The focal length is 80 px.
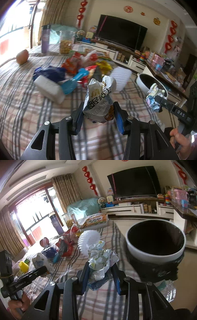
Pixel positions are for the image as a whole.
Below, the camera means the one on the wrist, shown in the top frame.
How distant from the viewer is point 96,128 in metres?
0.14

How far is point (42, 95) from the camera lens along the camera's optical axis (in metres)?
0.16

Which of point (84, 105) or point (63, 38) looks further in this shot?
point (63, 38)

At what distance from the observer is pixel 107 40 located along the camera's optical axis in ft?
5.41

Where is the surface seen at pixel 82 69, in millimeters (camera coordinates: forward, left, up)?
(223, 51, 44)

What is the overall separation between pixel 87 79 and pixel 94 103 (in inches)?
4.75

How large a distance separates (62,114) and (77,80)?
0.326ft

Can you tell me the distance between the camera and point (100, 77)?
8.15 inches

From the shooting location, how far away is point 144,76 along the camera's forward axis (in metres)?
0.38

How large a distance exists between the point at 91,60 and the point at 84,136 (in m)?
0.24

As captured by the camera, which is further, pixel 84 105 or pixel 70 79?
pixel 70 79

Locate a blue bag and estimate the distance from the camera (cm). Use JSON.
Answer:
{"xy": [51, 73], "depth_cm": 16.3}

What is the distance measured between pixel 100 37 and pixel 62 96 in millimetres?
1901

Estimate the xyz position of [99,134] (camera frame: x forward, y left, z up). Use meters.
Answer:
(0.128, 0.000, -0.098)

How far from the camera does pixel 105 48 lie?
163.0 centimetres

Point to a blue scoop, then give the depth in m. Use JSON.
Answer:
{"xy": [73, 81], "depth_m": 0.199}

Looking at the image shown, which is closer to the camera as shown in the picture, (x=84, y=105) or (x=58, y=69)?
(x=84, y=105)

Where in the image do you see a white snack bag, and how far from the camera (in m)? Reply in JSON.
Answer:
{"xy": [100, 100], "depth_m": 0.099}

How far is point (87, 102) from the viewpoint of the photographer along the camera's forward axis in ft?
0.31

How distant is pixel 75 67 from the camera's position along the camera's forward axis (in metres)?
0.26
